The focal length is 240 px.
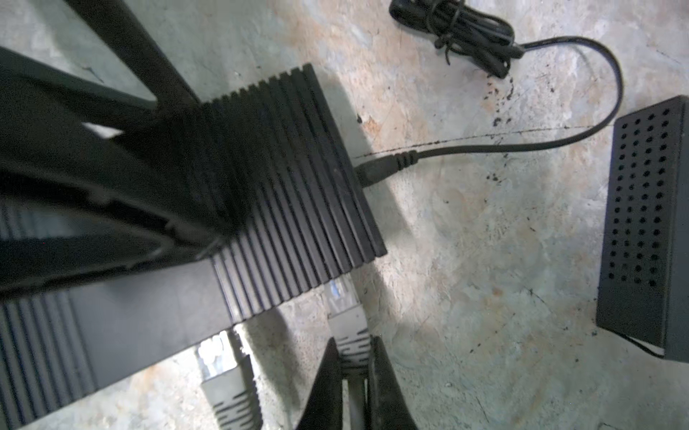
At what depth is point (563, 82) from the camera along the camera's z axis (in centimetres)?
12.4

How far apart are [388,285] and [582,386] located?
0.106 m

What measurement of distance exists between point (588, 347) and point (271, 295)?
150mm

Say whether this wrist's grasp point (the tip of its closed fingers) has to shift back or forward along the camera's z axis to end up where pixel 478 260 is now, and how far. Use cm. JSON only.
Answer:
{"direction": "forward", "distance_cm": 1.9}

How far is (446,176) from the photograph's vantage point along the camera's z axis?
11.4 cm

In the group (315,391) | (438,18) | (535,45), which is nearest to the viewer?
(315,391)

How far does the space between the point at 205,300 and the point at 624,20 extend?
232 mm

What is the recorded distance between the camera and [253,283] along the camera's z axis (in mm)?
74

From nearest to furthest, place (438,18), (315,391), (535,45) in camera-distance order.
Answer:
(315,391), (438,18), (535,45)

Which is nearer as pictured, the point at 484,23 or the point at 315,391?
the point at 315,391

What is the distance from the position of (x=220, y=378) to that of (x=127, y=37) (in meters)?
0.096

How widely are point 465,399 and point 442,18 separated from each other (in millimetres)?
154

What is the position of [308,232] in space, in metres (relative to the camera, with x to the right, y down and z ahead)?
(-0.014, 0.006, 0.076)

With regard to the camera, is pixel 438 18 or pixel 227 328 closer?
pixel 227 328

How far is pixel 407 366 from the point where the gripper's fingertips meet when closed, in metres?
0.031

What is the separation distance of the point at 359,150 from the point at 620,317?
13.7 cm

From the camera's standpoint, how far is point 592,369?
0.117 m

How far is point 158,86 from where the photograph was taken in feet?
0.249

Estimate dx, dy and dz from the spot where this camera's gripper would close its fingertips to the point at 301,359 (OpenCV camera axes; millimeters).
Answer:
(-21, 8, 8)

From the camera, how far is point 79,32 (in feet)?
0.324

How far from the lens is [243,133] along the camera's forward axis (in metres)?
0.080

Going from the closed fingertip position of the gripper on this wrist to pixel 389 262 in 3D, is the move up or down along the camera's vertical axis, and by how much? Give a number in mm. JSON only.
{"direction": "up", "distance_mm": 29}

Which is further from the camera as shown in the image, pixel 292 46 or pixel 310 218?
pixel 292 46

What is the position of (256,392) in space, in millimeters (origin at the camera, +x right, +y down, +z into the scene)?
(-34, 58, 83)

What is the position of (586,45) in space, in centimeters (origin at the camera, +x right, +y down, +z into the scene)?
(12.1, -8.1, 12.7)

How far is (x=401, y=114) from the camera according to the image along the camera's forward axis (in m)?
0.113

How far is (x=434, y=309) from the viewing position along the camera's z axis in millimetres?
110
